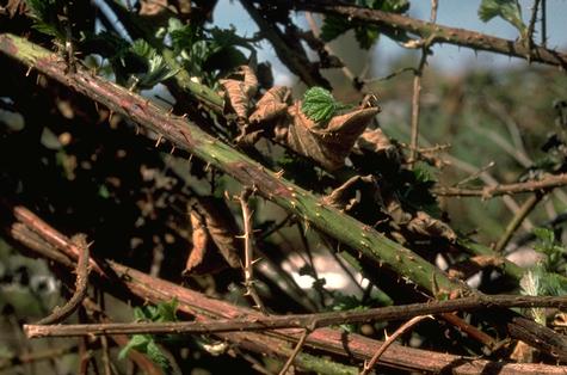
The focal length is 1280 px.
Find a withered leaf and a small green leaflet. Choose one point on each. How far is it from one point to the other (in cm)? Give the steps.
Withered leaf: at (327, 135), depth ≈ 75.1 cm
Small green leaflet: at (152, 63), depth ≈ 78.7 cm
Gap across the image ≈ 11.6 cm
Depth gap = 78.7 - 75.1 = 3.6 cm
Distance = √(gap across the image² + depth gap²) = √(11.6² + 3.6²) = 12.1 cm
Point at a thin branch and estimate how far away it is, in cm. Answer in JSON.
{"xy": [250, 250], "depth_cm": 73.8}
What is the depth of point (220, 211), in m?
0.83
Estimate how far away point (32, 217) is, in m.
0.87
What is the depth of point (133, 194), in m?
0.96
